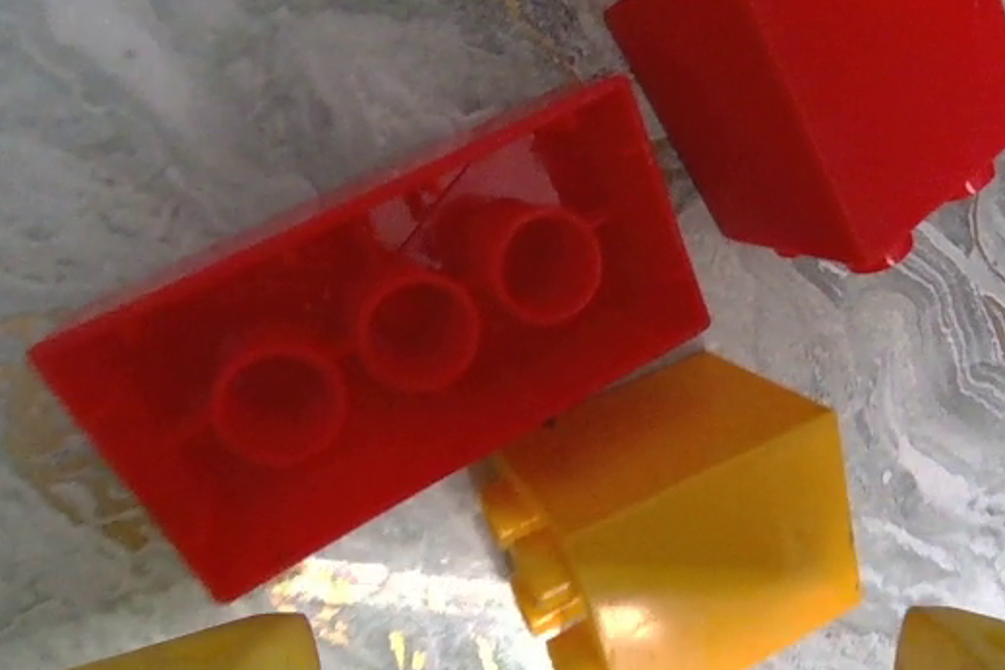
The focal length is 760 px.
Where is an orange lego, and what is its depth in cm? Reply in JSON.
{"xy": [690, 521], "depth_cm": 9.1}
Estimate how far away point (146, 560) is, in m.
0.10
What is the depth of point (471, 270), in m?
0.08
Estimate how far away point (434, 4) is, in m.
0.09
